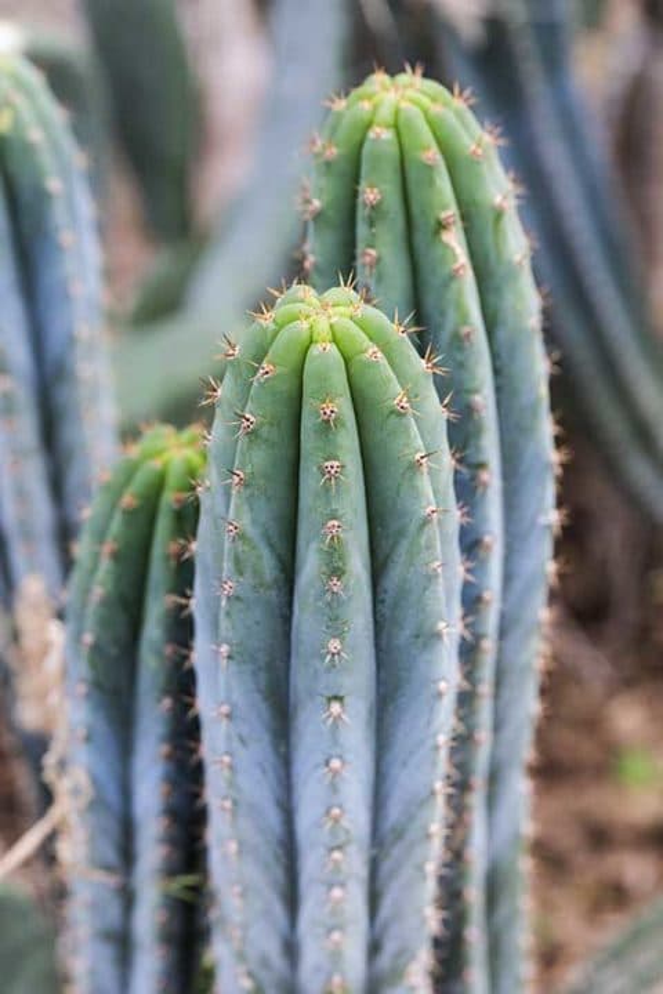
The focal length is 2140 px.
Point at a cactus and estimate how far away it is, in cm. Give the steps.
Position in the image: (328, 650)
Edges: (322, 987), (328, 291)
Size in the image = √((328 - 322)² + (987 - 291)²) = 696 px
Real size ≈ 24.0 cm
Distance from the camera = focal length · real size / size in the image = 2140 · 24.0 / 696 = 73.8 cm
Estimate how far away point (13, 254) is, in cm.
95.0
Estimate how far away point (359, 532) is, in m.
0.70
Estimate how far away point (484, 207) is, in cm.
77.7
